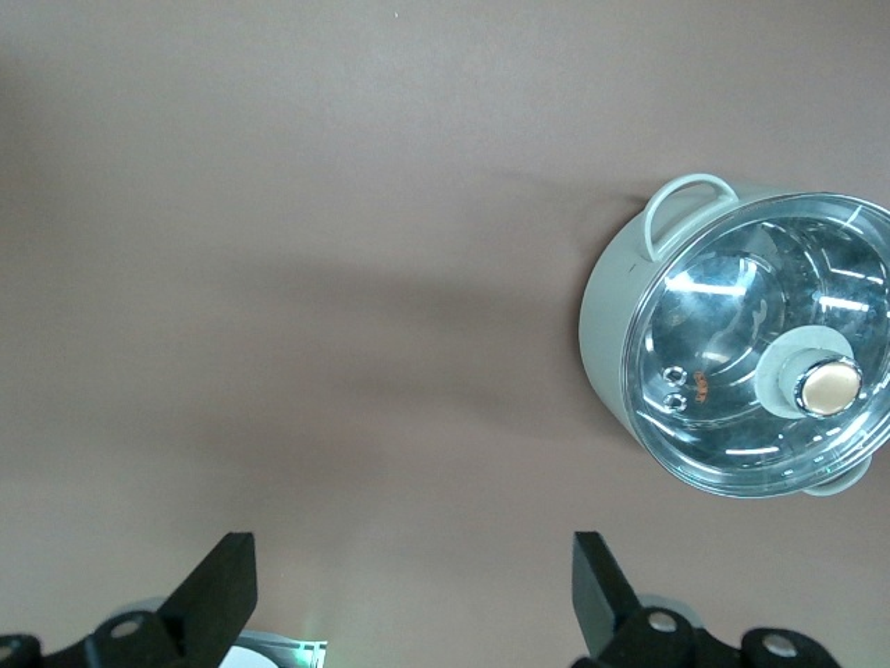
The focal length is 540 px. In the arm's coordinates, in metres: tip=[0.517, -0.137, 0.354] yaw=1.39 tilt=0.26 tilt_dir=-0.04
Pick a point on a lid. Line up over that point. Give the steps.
Lid: at (796, 281)
Spot straight below the gripper: (422, 278)
Offset right in the picture ~ 0.322 m
Offset up in the picture ~ 0.002 m
Picture right, in the arm's axes = (cos(yaw), sin(yaw)) = (cos(1.39), sin(1.39)) = (0.180, 0.984)
Picture up, in the arm's axes = (-sin(yaw), cos(yaw)) = (-0.984, 0.180)
Move = offset right * picture right + offset up * picture up = 0.322 * (0.180, 0.984) + 0.002 * (-0.984, 0.180) = (0.056, 0.317) m
Target = tip + move = (0.517, -0.137) + (0.056, 0.317) = (0.573, 0.180) m
Distance to move = sqrt(0.056**2 + 0.317**2) = 0.322 m
Already lined up (within 0.02 m)? 0.322 >= 0.02, so no
